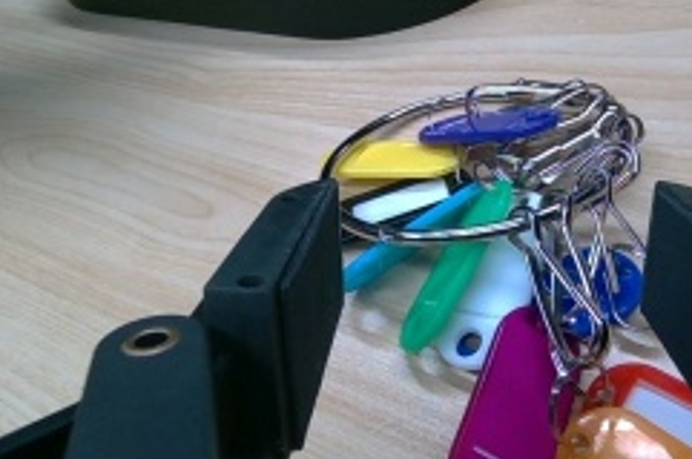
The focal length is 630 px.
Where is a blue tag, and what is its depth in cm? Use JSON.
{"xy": [509, 124], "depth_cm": 17.7}
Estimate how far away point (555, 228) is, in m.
0.142
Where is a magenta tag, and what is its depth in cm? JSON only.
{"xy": [501, 454], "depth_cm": 12.0}
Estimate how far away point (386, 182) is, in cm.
19.1
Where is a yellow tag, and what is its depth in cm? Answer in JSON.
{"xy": [391, 159], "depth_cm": 19.1}
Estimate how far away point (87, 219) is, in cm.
21.2
